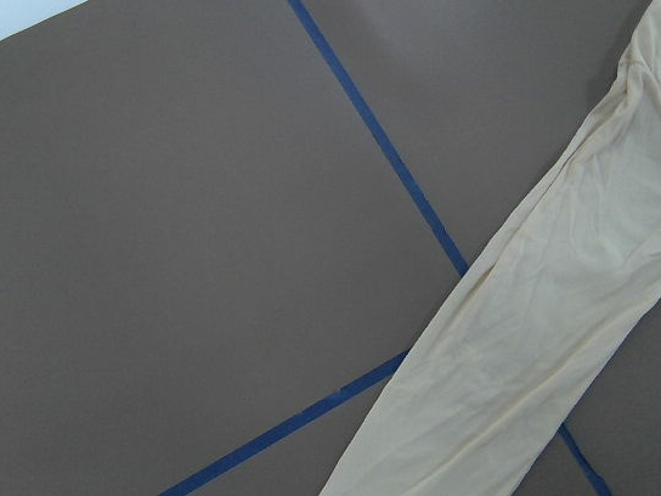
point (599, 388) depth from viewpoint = 17.0 in
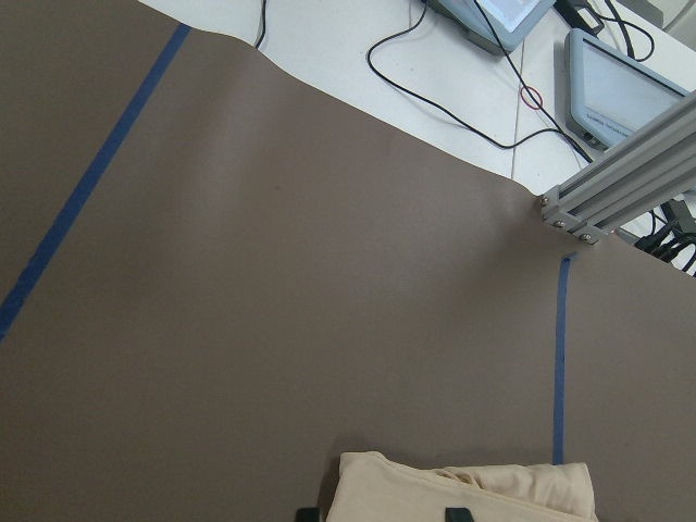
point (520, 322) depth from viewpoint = 17.3 in
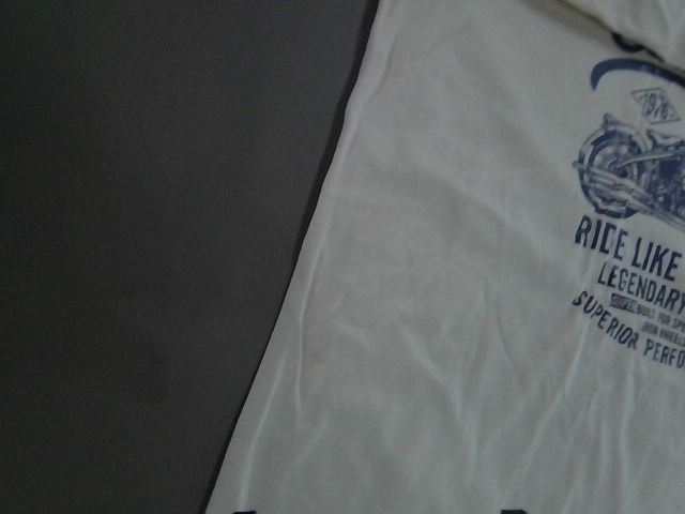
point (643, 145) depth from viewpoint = 10.9 in
